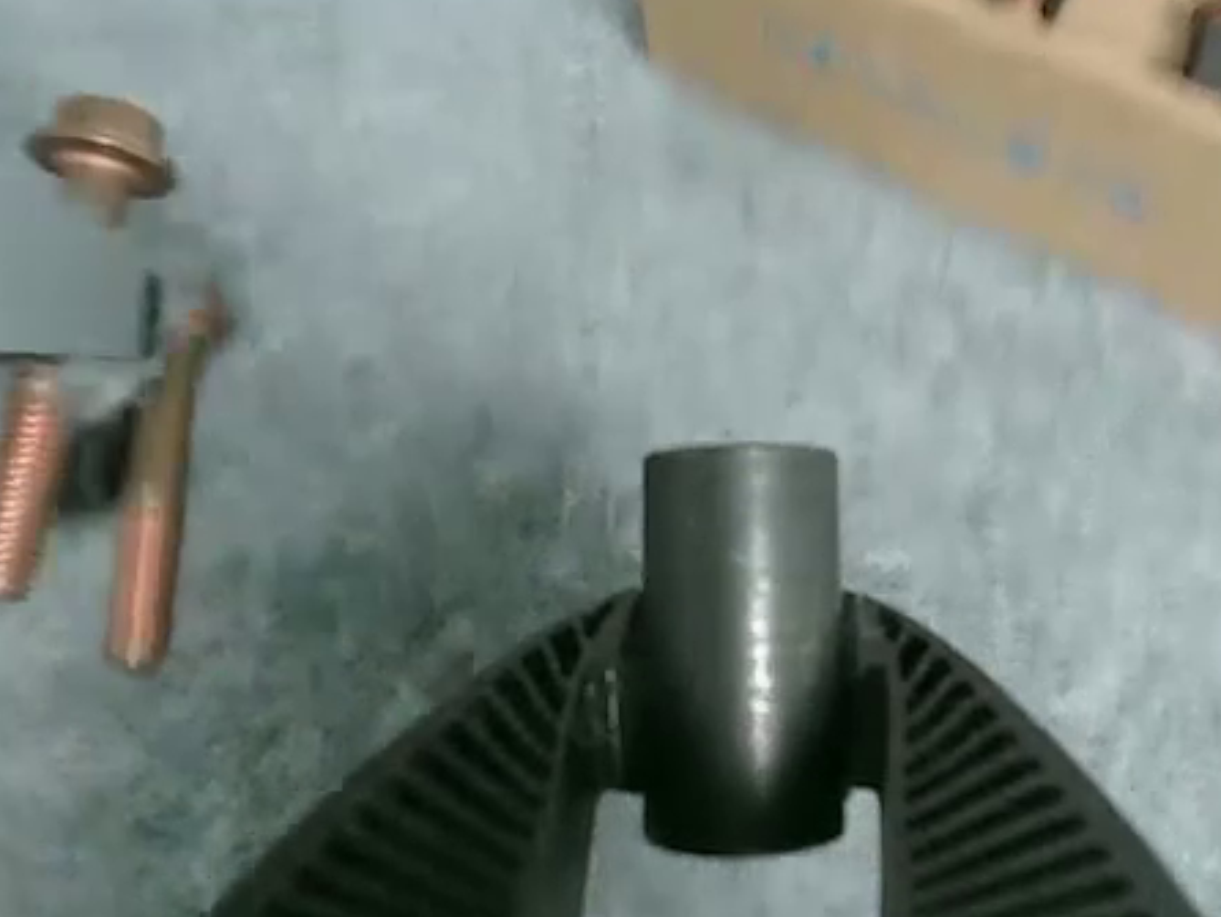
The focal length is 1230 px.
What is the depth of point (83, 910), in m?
0.19
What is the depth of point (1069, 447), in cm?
23.3
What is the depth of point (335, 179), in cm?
26.2
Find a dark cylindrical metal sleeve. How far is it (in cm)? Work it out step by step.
Pixel: (740, 562)
Opposite edges: (741, 444), (741, 855)
Span in the image = 855 − 444 = 411 px
True span ≈ 3.6 cm
Distance from the camera = focal length × true span / span in the image = 1230 × 3.6 / 411 = 10.8 cm
